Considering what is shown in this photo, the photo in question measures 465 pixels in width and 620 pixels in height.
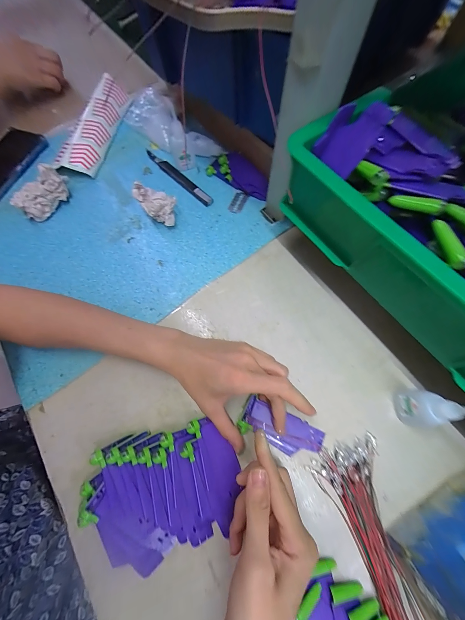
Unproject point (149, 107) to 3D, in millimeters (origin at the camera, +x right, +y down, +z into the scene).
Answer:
(-144, -351, 396)

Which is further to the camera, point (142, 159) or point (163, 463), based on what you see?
point (142, 159)

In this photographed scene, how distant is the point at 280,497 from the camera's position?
18.7 cm

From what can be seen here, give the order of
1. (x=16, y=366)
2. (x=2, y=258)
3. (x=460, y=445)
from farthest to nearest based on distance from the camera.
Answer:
(x=2, y=258) → (x=16, y=366) → (x=460, y=445)

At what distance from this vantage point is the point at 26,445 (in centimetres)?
36.7

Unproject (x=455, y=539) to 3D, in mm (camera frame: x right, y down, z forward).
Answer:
(181, 186, 185)

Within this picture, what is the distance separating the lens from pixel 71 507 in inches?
9.19

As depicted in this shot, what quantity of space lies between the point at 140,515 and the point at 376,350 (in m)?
0.307

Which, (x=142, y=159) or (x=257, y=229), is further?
(x=142, y=159)

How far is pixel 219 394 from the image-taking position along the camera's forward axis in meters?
0.227

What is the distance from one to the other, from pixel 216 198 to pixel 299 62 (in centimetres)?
19.3

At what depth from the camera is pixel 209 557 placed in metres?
0.219

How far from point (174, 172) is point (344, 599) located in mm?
549

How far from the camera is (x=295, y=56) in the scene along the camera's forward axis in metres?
0.189

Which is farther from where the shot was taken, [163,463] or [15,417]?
[15,417]

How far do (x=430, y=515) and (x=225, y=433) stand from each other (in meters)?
0.203

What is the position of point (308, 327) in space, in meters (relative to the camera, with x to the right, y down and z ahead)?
(0.098, 0.023, 0.296)

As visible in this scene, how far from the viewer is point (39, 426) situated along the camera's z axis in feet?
0.854

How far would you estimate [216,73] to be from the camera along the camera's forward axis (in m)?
0.269

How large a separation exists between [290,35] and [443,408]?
0.343 metres

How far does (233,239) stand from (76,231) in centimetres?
24.1

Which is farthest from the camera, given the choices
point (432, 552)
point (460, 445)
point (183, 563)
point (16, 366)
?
point (16, 366)

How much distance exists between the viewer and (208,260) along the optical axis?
32.7 cm
